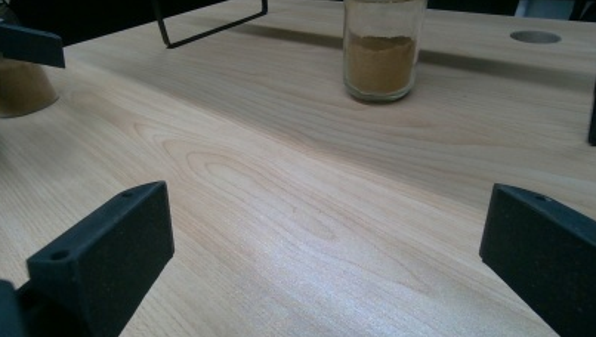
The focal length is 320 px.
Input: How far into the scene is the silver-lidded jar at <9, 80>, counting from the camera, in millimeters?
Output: 396
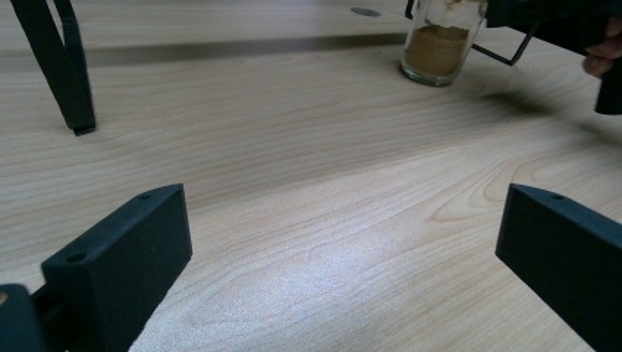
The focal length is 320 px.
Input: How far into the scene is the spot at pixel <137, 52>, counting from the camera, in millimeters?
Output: 228
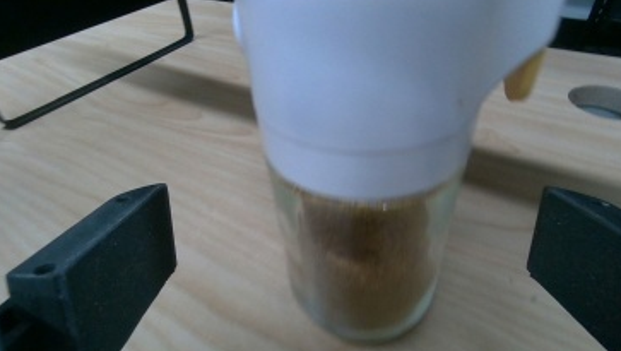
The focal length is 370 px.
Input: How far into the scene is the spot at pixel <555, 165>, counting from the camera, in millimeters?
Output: 240
